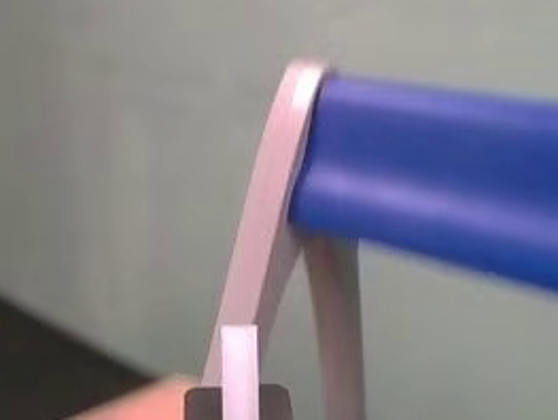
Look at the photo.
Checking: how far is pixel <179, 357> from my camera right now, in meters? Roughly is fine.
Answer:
1.10
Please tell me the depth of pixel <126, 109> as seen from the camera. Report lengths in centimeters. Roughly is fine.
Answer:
109
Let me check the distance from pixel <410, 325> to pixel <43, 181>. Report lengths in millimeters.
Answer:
647
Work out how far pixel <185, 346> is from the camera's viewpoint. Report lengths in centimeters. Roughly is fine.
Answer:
109
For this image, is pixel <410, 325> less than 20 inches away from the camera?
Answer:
nope
